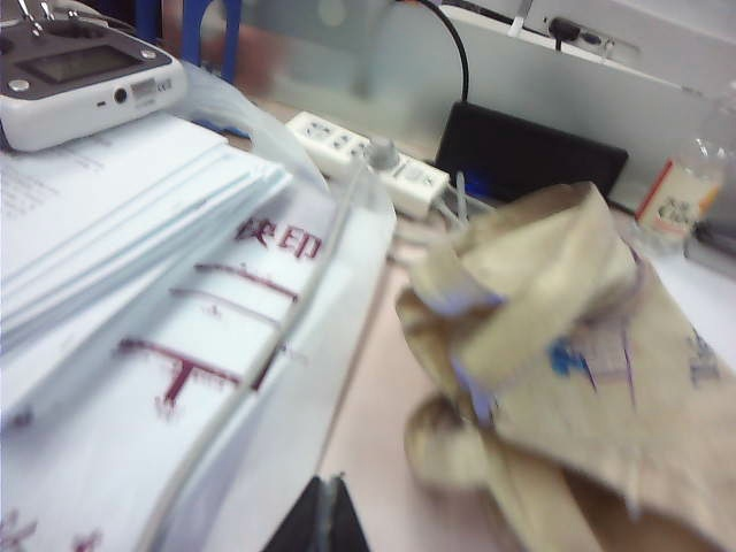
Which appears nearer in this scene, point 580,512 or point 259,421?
point 580,512

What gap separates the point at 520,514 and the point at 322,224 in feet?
0.970

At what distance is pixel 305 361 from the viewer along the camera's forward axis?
0.382 meters

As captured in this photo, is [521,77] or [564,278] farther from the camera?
[521,77]

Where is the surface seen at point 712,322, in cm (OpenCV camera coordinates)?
(36.0, 4.9, 56.6)

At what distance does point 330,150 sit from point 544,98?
0.281 m

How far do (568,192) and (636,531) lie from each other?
0.200m

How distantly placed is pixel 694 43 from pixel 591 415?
0.641m

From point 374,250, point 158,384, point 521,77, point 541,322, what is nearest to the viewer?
point 541,322

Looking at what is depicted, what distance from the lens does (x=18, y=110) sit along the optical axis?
360 mm

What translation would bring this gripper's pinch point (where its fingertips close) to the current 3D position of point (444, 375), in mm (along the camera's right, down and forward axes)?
(48, 20, 211)

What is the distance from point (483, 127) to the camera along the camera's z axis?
653 millimetres

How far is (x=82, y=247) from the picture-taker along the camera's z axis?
33.6cm

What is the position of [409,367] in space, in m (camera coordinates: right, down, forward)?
(0.026, 0.073, 0.422)

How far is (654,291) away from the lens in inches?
13.25

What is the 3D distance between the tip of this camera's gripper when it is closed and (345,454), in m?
0.271

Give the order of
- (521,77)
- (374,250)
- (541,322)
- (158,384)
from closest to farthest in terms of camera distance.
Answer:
1. (541,322)
2. (158,384)
3. (374,250)
4. (521,77)

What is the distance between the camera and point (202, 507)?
29.9 cm

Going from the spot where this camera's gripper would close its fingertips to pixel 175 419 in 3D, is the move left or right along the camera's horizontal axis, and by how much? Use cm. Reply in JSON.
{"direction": "left", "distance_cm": 11.4}

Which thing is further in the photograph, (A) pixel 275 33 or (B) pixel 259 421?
(A) pixel 275 33

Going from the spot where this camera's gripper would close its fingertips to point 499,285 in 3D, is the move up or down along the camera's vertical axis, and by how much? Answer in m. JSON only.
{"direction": "up", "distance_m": 0.034}

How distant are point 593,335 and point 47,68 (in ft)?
1.442

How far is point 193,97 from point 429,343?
39.7 cm

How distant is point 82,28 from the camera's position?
1.552ft

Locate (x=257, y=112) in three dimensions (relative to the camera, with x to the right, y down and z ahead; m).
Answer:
(-0.129, -0.177, 0.560)

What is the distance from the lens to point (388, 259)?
0.521m

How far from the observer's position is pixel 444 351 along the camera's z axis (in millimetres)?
310
